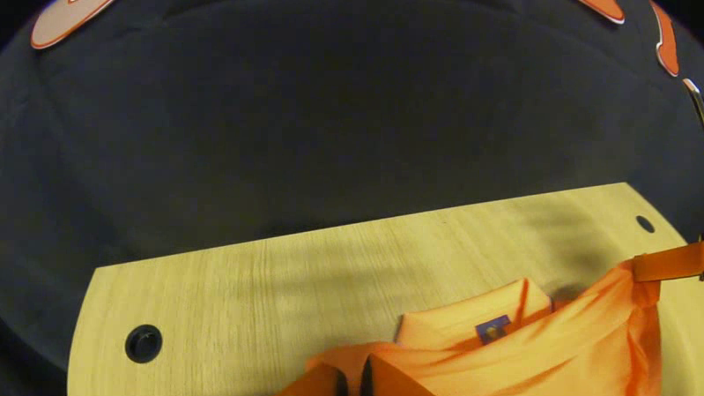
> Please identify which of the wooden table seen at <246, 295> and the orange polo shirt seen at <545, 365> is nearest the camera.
orange polo shirt
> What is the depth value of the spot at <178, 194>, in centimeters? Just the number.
28.4
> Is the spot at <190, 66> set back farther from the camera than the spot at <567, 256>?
no
